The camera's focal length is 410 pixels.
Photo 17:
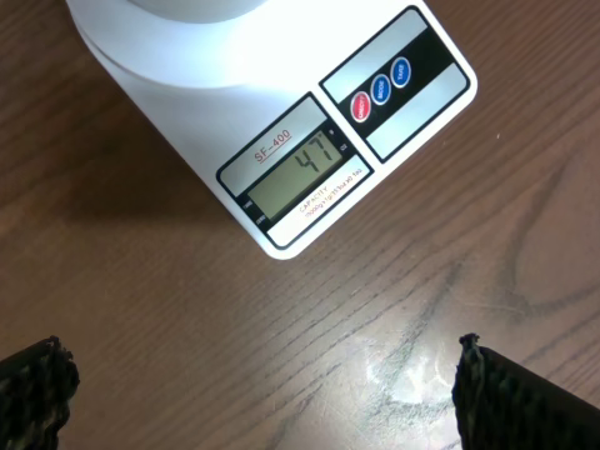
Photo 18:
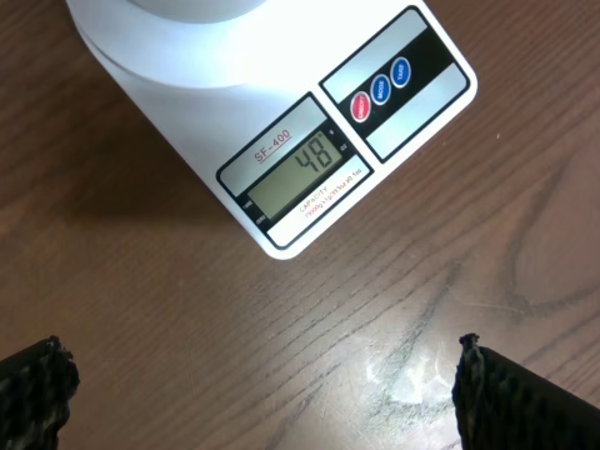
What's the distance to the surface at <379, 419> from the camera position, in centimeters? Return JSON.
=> {"estimate_cm": 24.1}
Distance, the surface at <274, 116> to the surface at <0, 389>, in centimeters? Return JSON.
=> {"estimate_cm": 17.3}
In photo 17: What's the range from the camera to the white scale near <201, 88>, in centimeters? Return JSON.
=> {"estimate_cm": 20.0}
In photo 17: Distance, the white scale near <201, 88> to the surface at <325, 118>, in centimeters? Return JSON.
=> {"estimate_cm": 6.6}
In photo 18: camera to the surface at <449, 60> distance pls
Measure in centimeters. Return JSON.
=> {"estimate_cm": 22.7}
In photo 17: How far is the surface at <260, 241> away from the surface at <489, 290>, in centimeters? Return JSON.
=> {"estimate_cm": 14.0}
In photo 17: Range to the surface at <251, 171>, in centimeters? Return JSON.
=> {"estimate_cm": 21.2}
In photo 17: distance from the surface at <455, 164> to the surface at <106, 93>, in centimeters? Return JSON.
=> {"estimate_cm": 20.7}
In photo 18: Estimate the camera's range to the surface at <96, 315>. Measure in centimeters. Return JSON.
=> {"estimate_cm": 22.3}
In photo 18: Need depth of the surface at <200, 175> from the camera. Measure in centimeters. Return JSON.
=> {"estimate_cm": 20.9}
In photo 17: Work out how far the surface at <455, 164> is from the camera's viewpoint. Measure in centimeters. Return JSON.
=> {"estimate_cm": 24.6}
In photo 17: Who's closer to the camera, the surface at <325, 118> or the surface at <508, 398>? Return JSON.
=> {"estimate": "surface at <508, 398>"}
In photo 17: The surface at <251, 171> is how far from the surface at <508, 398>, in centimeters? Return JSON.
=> {"estimate_cm": 15.9}
